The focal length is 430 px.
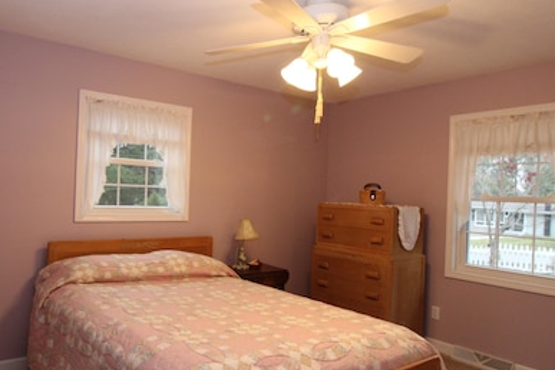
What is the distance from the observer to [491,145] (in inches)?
153

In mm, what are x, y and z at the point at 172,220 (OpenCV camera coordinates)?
(-936, 312, 3721)

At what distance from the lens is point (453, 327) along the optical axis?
4004 mm

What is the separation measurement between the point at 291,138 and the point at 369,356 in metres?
3.03

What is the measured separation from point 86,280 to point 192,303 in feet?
2.56

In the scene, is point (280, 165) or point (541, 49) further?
point (280, 165)

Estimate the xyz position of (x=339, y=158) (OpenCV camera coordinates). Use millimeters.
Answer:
(647, -285, 4974)

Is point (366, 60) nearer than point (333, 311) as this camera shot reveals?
No

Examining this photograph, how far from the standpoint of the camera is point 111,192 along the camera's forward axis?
3.42 m

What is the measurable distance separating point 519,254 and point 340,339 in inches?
96.1

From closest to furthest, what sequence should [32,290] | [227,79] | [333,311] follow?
[333,311], [32,290], [227,79]

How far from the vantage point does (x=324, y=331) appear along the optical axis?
2065 mm

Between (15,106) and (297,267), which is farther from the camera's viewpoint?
(297,267)

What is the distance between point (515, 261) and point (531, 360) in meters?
0.76

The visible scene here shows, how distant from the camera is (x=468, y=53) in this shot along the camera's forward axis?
341 cm

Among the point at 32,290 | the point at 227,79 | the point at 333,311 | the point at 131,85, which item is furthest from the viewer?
the point at 227,79

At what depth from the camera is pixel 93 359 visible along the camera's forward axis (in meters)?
1.89

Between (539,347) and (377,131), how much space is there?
2.30 metres

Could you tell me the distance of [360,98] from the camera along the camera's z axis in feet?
15.8

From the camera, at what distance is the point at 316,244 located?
14.5 feet

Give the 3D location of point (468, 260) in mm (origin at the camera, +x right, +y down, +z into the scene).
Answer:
(1621, 665, 4033)

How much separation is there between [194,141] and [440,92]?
2264 millimetres

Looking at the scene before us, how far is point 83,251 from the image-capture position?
3093 mm
